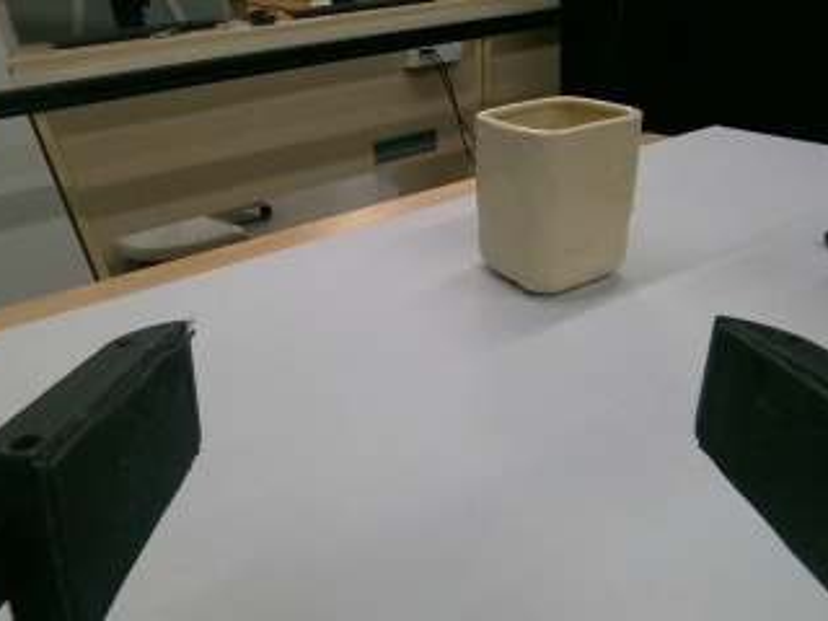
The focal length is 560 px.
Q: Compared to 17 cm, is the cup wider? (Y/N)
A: N
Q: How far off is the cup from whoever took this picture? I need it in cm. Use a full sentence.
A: Measured from the camera, the cup is 31 cm away.
